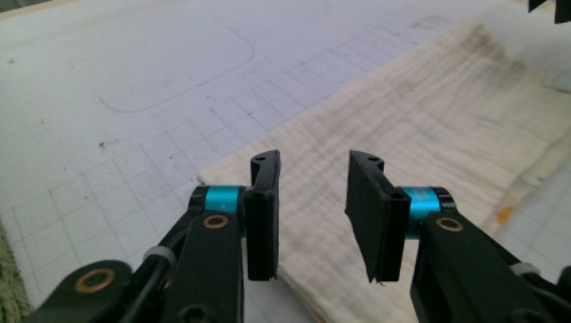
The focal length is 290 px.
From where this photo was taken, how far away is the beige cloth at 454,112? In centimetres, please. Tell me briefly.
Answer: Estimated at 23.8 cm.
